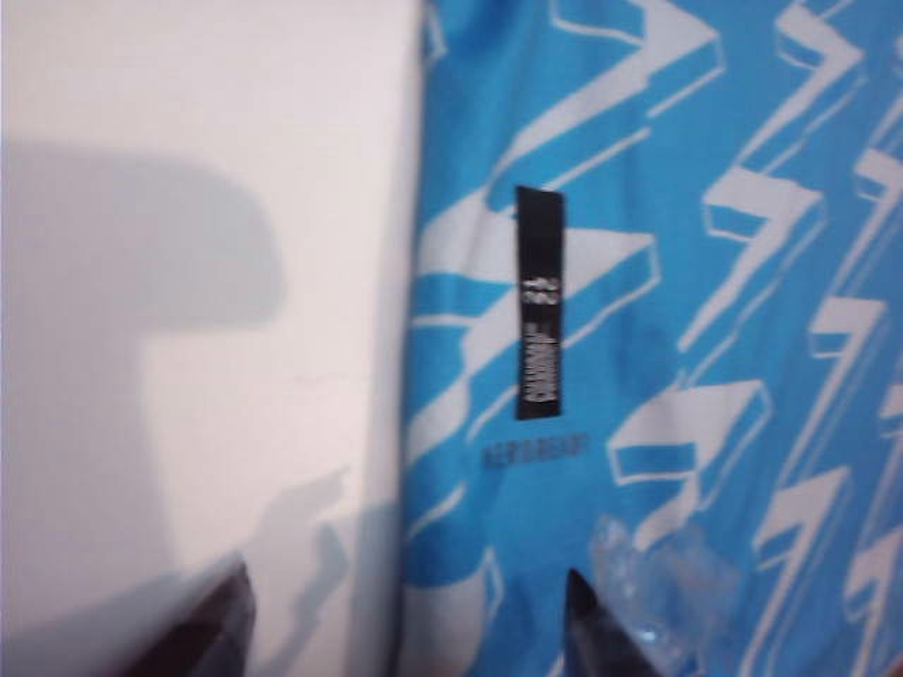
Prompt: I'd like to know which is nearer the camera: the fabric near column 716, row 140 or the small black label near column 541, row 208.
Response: Of the two, the fabric near column 716, row 140 and the small black label near column 541, row 208, the one nearest the camera is the small black label.

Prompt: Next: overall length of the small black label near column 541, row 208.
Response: The real-world length of the small black label near column 541, row 208 comes to approximately 5.4 centimetres.

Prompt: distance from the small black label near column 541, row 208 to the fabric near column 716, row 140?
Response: distance from the small black label near column 541, row 208 to the fabric near column 716, row 140 is roughly 8.5 centimetres

